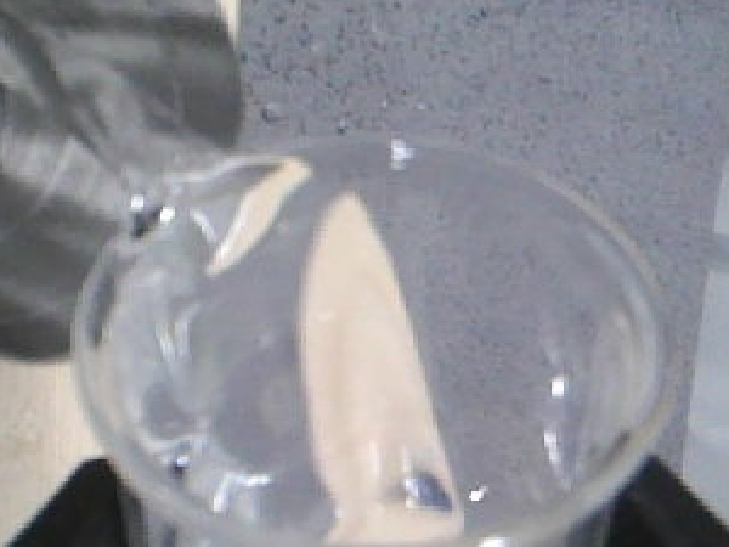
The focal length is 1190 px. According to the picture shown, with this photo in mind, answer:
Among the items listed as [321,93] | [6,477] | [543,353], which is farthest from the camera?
[321,93]

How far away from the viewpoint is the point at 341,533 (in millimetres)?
138

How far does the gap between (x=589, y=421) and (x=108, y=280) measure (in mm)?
73

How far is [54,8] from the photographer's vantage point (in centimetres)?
12.3

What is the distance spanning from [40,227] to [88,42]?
0.069 feet

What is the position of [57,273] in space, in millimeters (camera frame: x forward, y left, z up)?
(131, 34, 0)

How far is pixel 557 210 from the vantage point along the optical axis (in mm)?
202

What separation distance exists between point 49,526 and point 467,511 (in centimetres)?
5.8

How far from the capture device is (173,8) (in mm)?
129

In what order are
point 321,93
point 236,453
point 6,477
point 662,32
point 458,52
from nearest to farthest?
1. point 236,453
2. point 6,477
3. point 321,93
4. point 458,52
5. point 662,32

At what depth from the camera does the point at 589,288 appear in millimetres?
174

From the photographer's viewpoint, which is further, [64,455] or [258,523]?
[64,455]

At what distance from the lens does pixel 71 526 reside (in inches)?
3.89

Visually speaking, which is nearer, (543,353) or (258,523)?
(258,523)

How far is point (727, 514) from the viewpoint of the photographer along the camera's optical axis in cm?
60.6

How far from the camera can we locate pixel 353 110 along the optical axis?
36.9 centimetres

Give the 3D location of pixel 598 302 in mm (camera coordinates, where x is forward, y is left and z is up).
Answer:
(174, -34, -4)

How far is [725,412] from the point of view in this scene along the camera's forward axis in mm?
608

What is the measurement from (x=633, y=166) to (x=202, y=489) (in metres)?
0.410

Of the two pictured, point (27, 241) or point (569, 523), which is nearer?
point (569, 523)

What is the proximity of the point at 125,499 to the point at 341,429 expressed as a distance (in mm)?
34

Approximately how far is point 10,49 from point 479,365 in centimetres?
6.6

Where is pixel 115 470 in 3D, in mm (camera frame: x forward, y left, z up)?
(108, 22, -18)
